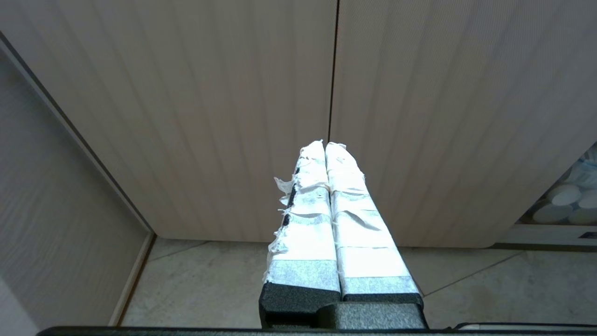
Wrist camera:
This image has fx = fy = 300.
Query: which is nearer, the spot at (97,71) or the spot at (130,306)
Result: the spot at (97,71)
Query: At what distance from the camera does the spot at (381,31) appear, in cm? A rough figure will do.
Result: 36 cm
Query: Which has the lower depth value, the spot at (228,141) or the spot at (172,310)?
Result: the spot at (228,141)
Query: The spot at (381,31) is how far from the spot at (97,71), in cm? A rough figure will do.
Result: 38 cm
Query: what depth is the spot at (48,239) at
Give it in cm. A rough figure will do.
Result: 52 cm
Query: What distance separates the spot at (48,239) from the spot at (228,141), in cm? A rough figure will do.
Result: 36 cm
